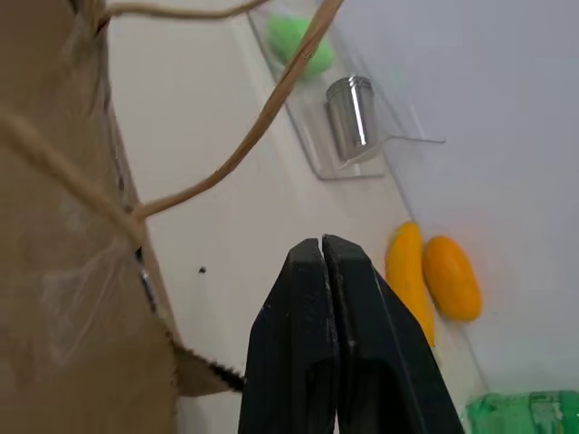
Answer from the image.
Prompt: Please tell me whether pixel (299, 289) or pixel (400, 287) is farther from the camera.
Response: pixel (400, 287)

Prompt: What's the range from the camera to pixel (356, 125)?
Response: 461 millimeters

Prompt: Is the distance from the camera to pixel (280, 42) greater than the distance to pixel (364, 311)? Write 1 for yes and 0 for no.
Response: 1

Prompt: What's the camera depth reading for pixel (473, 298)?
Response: 474 millimeters

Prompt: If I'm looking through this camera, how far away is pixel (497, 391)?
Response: 473 millimeters

